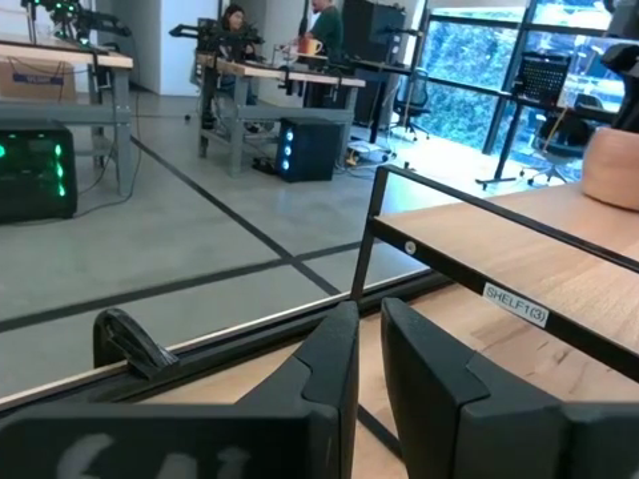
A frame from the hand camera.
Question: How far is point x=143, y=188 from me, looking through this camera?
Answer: 107.4 inches

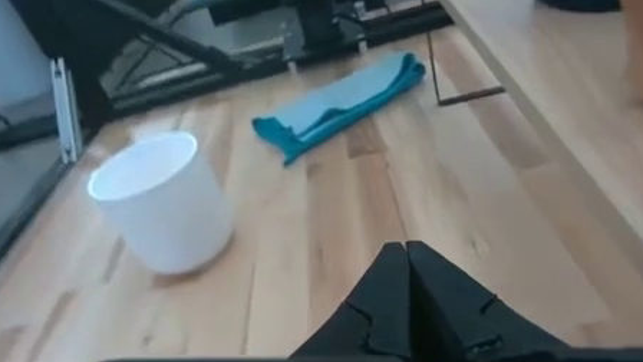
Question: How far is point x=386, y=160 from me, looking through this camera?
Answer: 17.1 inches

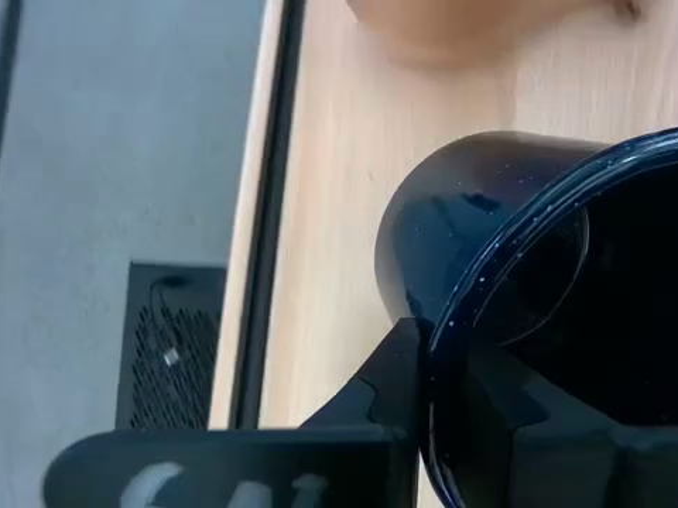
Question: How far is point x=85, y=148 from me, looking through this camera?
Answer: 55.2 inches

